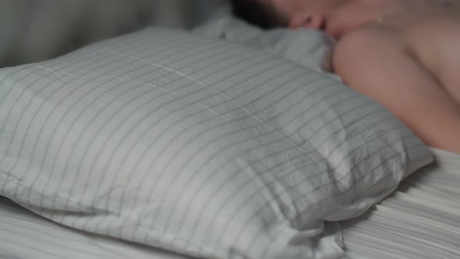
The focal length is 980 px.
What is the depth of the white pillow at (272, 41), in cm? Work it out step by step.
Edges: (193, 28), (331, 71)
True size ~ 32.5 cm
Size in pixels = sqrt((331 - 193)**2 + (71 - 28)**2) = 145 px
Distance from the camera = focal length * true size / size in pixels = 980 * 32.5 / 145 = 219.7 cm
